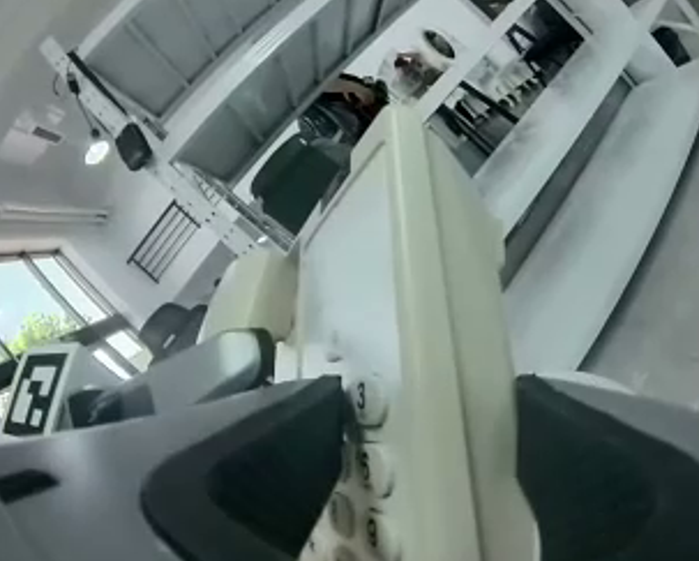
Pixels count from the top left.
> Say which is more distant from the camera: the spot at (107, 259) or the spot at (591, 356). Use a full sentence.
Of the spot at (107, 259) and the spot at (591, 356), the one with the larger depth is the spot at (107, 259).
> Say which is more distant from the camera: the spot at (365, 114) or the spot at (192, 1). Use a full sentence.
Of the spot at (365, 114) and the spot at (192, 1), the one with the larger depth is the spot at (365, 114).
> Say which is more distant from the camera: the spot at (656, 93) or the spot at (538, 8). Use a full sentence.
Of the spot at (656, 93) and the spot at (538, 8), the one with the larger depth is the spot at (538, 8).
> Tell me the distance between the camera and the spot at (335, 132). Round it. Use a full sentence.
The z-distance from the camera to the spot at (335, 132) is 1.8 m.
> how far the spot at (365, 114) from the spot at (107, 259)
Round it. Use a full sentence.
The actual distance between the spot at (365, 114) and the spot at (107, 259) is close to 7.0 m.
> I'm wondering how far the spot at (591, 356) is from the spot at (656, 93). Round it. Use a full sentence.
Taking depth into account, the spot at (656, 93) and the spot at (591, 356) are 1.4 m apart.
